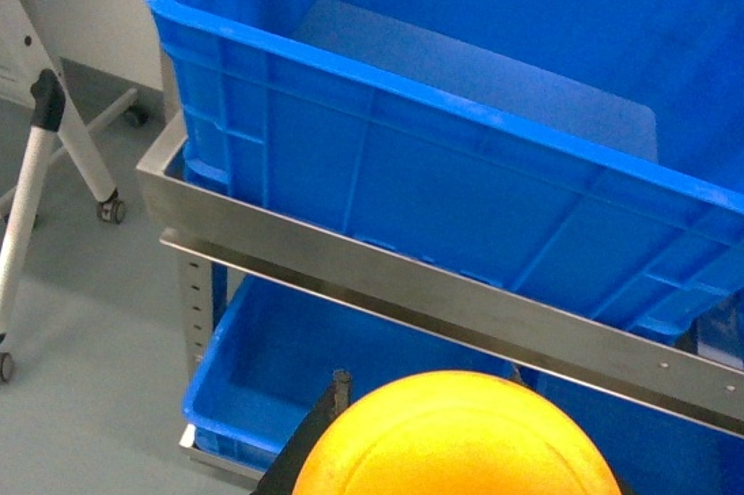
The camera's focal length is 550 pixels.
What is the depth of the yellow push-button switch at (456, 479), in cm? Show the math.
Physical span ≈ 4.0 cm
Edge pixels: (297, 479), (615, 479)
Apparent span = 615 − 297 = 318 px
Distance from the camera = focal length × physical span / apparent span = 550 × 4.0 / 318 = 6.9 cm
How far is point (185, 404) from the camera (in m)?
0.688
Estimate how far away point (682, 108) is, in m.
0.536
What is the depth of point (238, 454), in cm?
76.3
